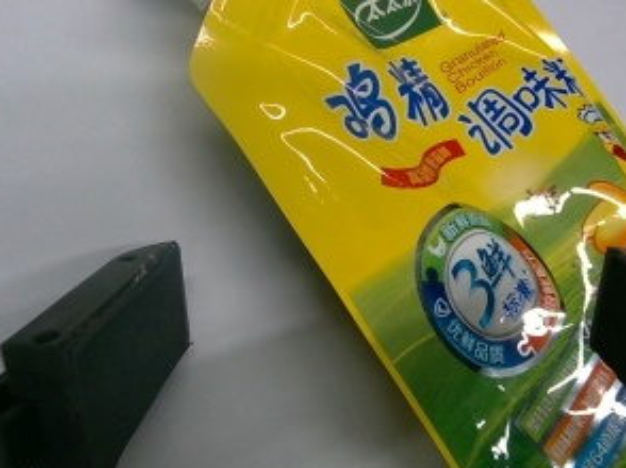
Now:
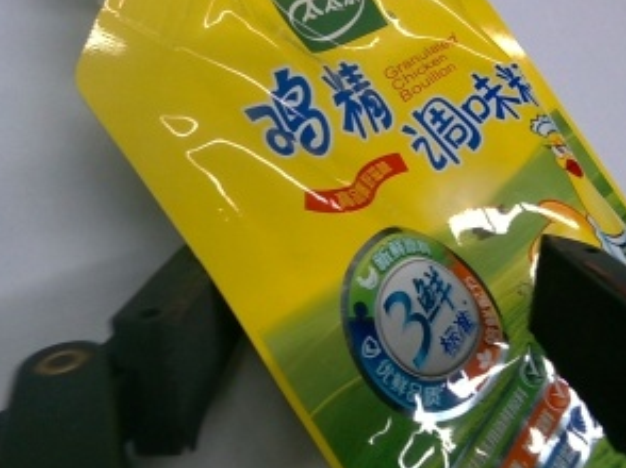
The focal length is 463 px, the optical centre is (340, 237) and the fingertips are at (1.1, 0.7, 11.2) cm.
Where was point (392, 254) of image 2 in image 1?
[458, 226]
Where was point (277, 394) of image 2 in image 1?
[363, 345]
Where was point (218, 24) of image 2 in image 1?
[300, 24]
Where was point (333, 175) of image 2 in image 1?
[402, 157]
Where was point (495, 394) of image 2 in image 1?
[553, 355]
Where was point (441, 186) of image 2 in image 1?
[497, 168]
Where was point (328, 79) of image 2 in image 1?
[393, 73]
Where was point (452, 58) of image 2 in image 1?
[502, 53]
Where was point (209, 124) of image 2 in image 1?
[296, 111]
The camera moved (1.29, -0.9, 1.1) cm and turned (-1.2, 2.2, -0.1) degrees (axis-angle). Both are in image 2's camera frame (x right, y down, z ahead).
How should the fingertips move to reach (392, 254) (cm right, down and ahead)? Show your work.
Match in image 1: (458, 226)
Lens distortion: small
Without the rotation = (458, 226) rotated by (1.2, -2.2, 0.1) degrees = (439, 217)
Parallax in x = 439 - 392 = 47 px
Pixels from centre = 439 - 340 = 99 px
Depth = (focal length * move right - pixels from centre * move ahead) / parallax = (463 * 1.29 - 99 * 1.1) / 47 = (597.27 - 108.9) / 47 = 488.37 / 47 = 10.4 cm
Right of the camera = (x - centre x) * depth / focal length = (392 - 340) * 10.4 / 463 = 1.2 cm
Down from the camera = (y - centre y) * depth / focal length = (254 - 237) * 10.4 / 463 = 0.4 cm
From the fingertips = (right, down, depth) - fingertips = (1.2, 0.4, 10.4) - (1.1, 0.7, 11.2) = (0.1, -0.3, -0.8) cm
Would closing now pinch that exact spot? yes
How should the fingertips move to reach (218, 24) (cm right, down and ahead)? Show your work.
Match in image 1: (300, 24)
Lens distortion: small
Without the rotation = (300, 24) rotated by (1.2, -2.2, 0.1) degrees = (282, 11)
Parallax in x = 282 - 218 = 64 px
Pixels from centre = 282 - 340 = -58 px
Depth = (focal length * move right - pixels from centre * move ahead) / parallax = (463 * 1.29 - (-58) * 1.1) / 64 = (597.27 - (-63.8)) / 64 = 661.07 / 64 = 10.3 cm
Right of the camera = (x - centre x) * depth / focal length = (218 - 340) * 10.3 / 463 = -2.7 cm
Down from the camera = (y - centre y) * depth / focal length = (24 - 237) * 10.3 / 463 = -4.7 cm
From the fingertips = (right, down, depth) - fingertips = (-2.7, -4.7, 10.3) - (1.1, 0.7, 11.2) = (-3.8, -5.4, -0.9) cm
Would closing now pinch that exact spot? no
